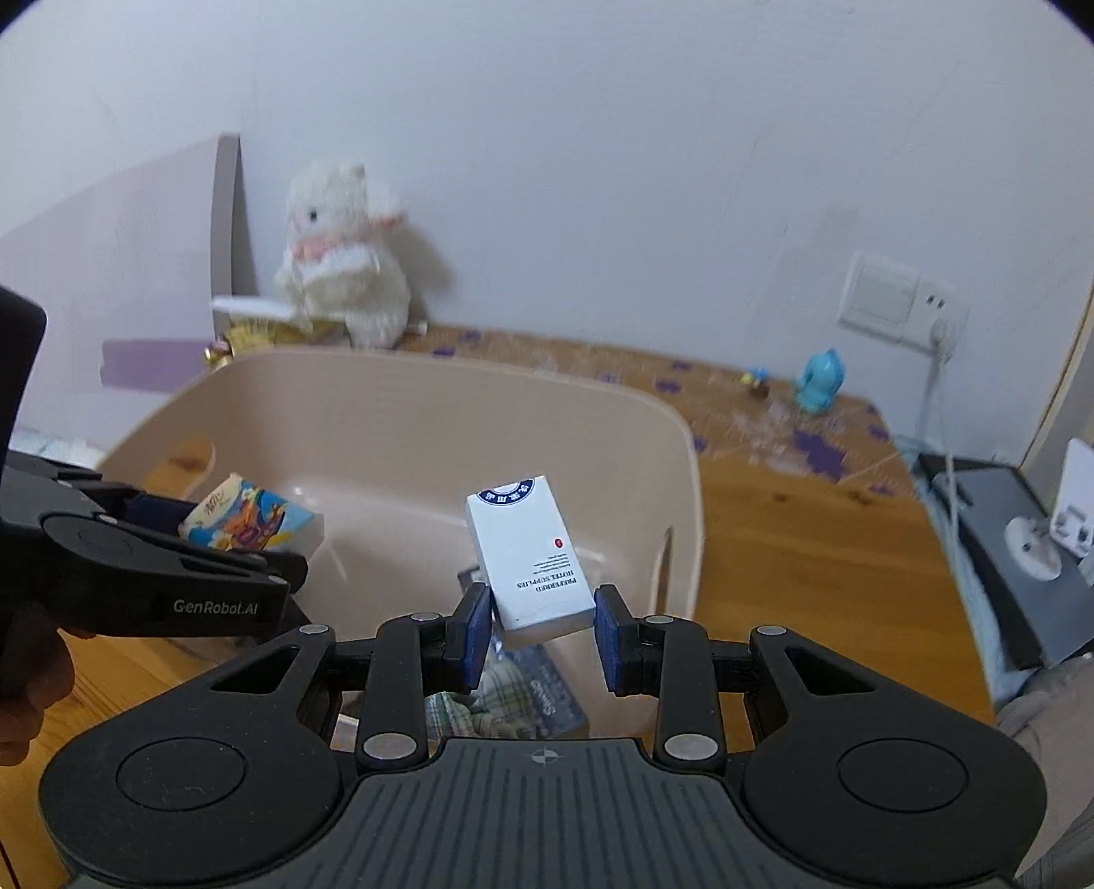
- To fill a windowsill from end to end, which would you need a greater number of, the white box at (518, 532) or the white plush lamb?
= the white box
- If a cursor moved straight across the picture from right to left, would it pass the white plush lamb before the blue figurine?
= no
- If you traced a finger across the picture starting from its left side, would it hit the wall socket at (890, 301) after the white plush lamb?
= yes
